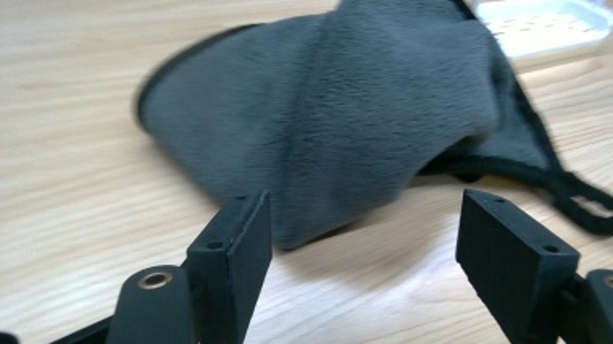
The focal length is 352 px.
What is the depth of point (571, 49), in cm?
30.0
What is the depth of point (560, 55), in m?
0.30
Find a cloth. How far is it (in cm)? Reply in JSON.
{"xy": [345, 113], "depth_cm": 13.7}
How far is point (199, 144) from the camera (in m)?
0.17
